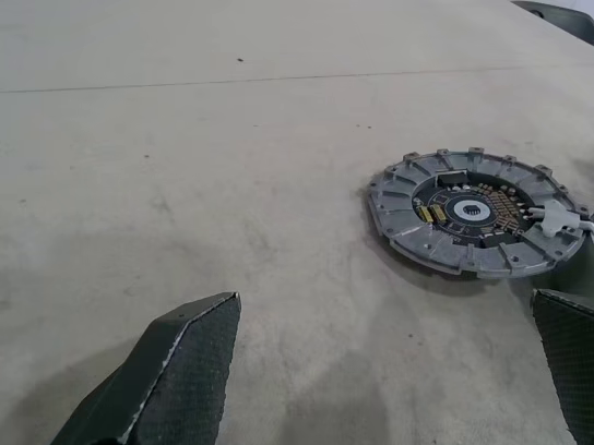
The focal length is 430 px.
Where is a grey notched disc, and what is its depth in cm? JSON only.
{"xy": [456, 212], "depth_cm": 16.3}
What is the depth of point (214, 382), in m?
0.092
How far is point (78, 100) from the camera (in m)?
0.169
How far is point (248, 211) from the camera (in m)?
0.150
